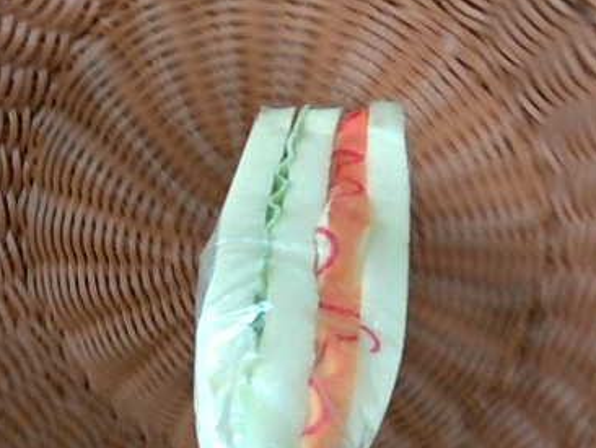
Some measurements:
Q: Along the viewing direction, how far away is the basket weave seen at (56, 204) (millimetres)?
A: That's 268 millimetres.
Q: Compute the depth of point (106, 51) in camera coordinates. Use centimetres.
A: About 25 centimetres from the camera.
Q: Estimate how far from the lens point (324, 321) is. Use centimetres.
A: I'd say 14 centimetres.
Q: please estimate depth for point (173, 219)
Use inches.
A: About 10 inches from the camera.
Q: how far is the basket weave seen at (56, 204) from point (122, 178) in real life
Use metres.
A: Looks like 0.03 metres.
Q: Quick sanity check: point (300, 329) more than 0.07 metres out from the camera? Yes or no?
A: Yes.
